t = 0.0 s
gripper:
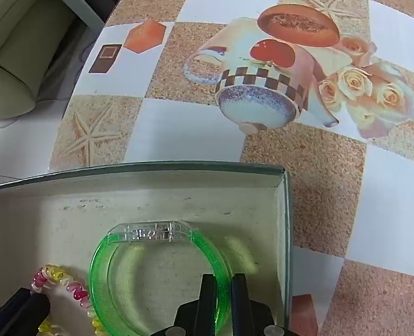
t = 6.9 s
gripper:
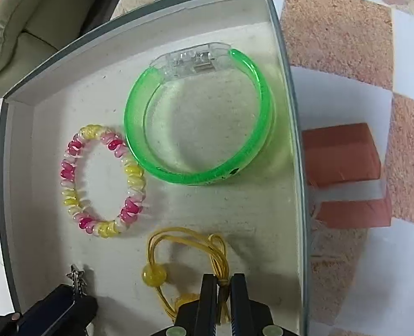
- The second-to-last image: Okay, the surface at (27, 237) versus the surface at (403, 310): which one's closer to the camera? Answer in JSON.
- {"answer": "surface at (403, 310)"}
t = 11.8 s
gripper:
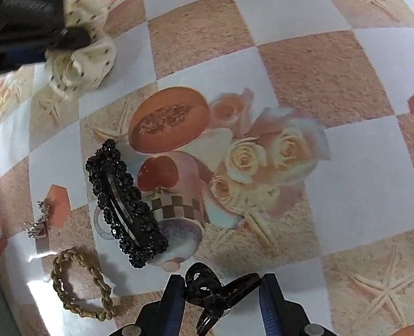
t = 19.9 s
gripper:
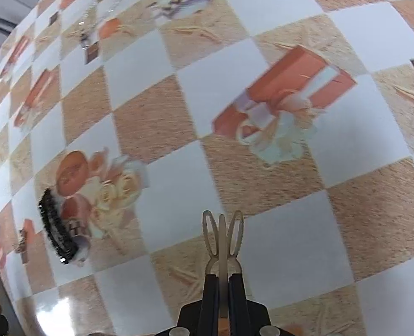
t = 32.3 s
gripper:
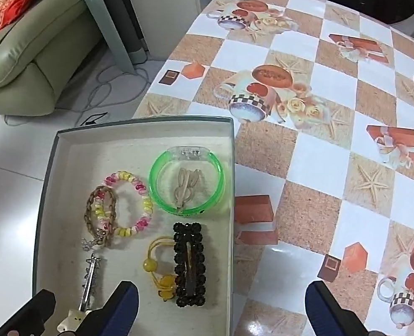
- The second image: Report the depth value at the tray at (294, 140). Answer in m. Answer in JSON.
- {"answer_m": 0.091}
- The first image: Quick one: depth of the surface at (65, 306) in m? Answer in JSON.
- {"answer_m": 0.136}
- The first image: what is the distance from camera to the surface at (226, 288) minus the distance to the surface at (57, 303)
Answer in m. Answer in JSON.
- {"answer_m": -0.027}
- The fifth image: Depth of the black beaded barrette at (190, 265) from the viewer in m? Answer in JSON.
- {"answer_m": 0.230}
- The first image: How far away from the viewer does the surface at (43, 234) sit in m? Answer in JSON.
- {"answer_m": 0.152}
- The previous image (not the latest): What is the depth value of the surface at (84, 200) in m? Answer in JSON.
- {"answer_m": 0.220}
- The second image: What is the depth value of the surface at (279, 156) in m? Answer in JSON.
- {"answer_m": 0.122}
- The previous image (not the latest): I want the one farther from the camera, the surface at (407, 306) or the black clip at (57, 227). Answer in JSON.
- {"answer": "black clip at (57, 227)"}
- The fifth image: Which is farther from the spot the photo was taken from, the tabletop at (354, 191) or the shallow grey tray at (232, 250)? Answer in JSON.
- {"answer": "tabletop"}
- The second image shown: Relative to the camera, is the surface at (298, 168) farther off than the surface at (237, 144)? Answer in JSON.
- {"answer": false}
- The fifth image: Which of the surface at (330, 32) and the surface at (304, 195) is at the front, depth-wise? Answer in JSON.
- {"answer": "surface at (304, 195)"}
